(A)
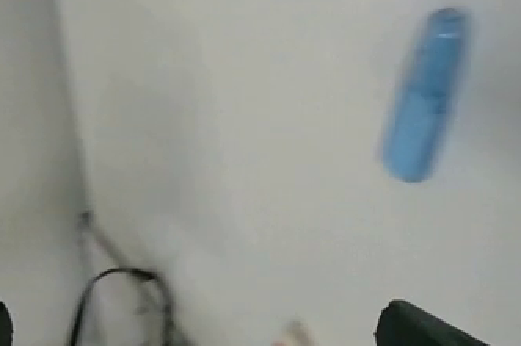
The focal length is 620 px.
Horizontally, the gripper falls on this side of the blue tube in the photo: left
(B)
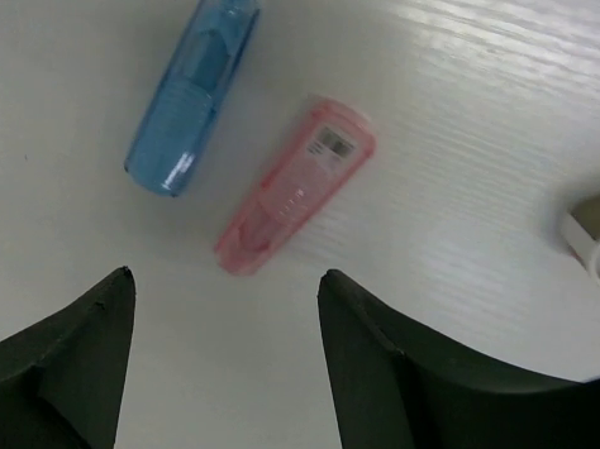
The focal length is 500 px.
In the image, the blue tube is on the left.
